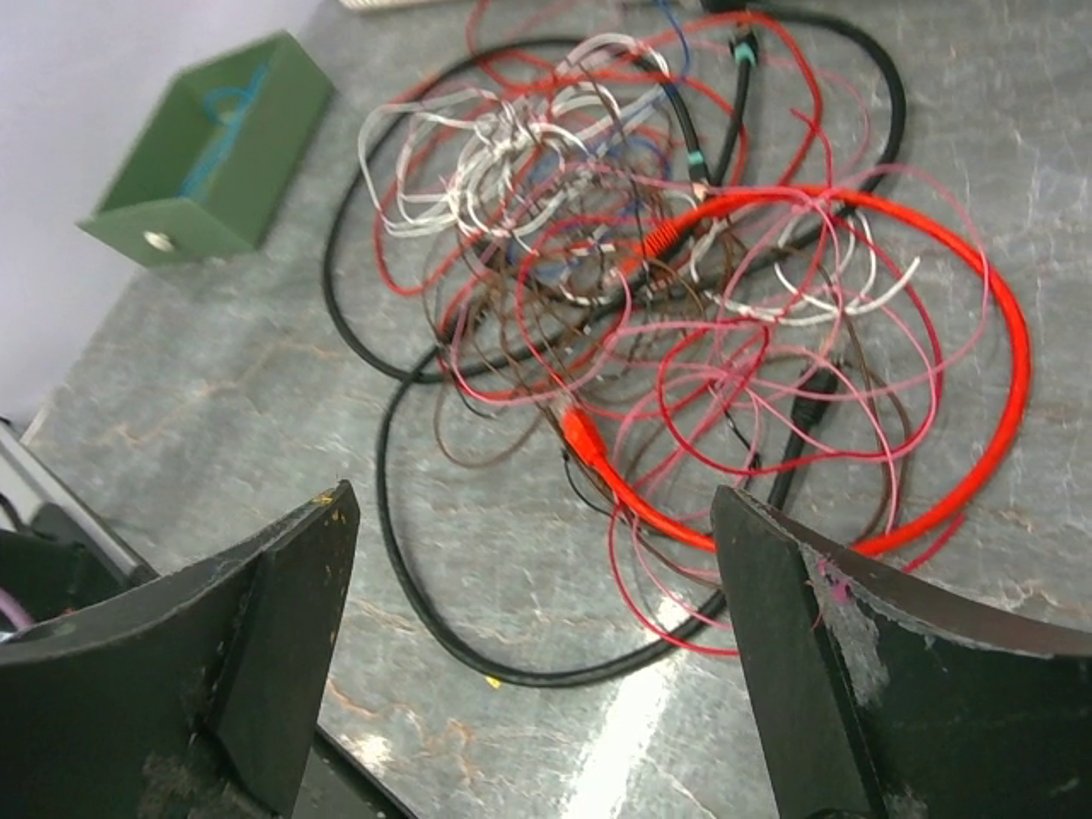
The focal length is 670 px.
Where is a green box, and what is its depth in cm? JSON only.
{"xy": [207, 195], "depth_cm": 51.5}
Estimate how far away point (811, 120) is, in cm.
34.7
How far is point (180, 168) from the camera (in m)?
0.673
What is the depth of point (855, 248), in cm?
30.2
